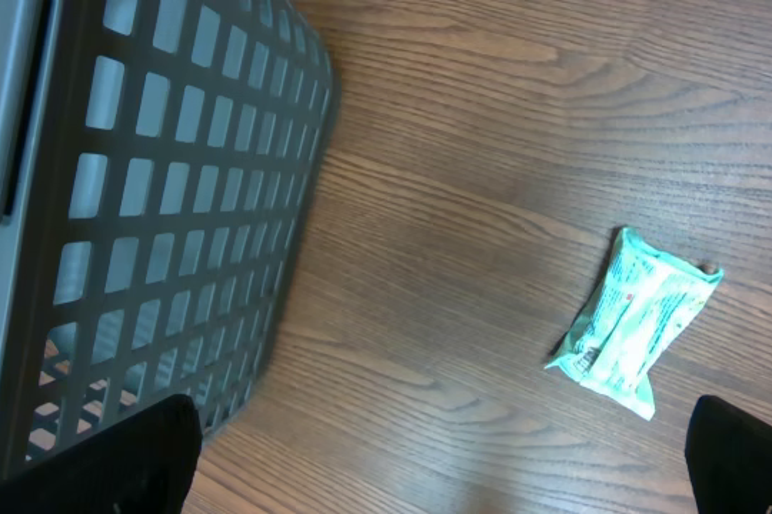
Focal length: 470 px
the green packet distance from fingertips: 0.29 m.
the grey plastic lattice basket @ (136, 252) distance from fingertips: 0.19 m.
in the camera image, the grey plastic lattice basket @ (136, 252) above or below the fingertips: Above.
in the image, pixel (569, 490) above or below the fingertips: Below.
